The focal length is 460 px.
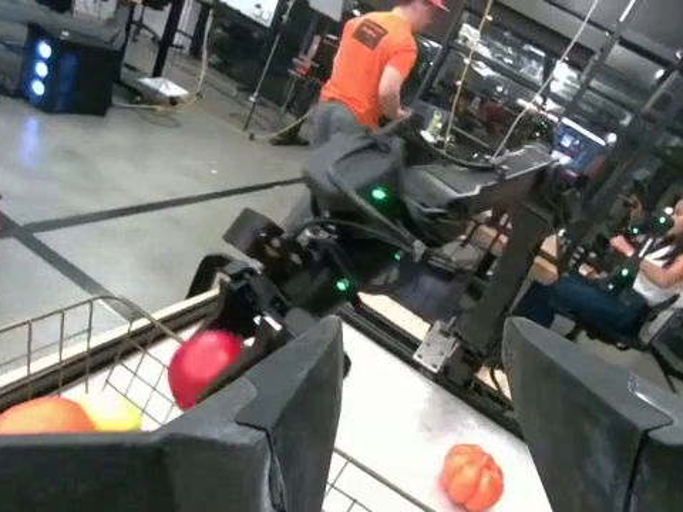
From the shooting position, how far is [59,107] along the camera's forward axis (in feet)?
10.336

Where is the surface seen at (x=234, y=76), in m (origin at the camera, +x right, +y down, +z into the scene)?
(-1.153, -1.952, 5.124)

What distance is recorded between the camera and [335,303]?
0.375m

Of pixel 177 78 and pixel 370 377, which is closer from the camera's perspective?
pixel 370 377

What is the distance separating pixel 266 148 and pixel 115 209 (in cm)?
217.1

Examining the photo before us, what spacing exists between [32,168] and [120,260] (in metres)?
0.844

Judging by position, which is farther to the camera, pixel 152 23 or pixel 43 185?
pixel 152 23

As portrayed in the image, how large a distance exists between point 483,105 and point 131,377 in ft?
15.677

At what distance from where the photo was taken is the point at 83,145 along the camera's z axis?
2.968 m

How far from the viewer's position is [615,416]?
6.0cm

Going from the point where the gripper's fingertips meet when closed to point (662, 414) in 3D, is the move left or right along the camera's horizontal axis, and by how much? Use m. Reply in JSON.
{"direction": "right", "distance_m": 0.023}

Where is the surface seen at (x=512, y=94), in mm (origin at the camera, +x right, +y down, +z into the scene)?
(1753, -1651, 4578)

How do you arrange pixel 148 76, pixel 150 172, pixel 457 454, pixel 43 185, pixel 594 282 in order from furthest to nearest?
1. pixel 148 76
2. pixel 150 172
3. pixel 43 185
4. pixel 594 282
5. pixel 457 454

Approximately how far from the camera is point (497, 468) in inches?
22.64

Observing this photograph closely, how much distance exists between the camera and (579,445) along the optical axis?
69 millimetres

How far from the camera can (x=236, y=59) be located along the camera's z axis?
16.605 ft

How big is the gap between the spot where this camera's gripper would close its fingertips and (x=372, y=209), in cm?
24.6

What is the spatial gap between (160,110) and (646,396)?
4.526 metres

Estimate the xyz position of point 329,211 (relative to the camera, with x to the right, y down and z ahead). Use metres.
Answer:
(-0.009, -0.035, 0.361)

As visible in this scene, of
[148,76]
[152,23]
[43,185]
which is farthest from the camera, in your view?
[152,23]

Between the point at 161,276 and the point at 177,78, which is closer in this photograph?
the point at 161,276

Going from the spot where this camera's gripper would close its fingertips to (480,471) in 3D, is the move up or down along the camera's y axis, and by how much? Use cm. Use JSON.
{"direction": "down", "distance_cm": 25.1}

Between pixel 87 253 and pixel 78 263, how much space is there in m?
0.089

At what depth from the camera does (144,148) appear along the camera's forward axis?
3319mm

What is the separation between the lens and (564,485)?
7.5 cm

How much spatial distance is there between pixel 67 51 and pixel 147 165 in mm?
809

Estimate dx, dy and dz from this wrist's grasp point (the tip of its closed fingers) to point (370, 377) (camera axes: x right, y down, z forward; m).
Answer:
(0.028, 0.175, 0.630)
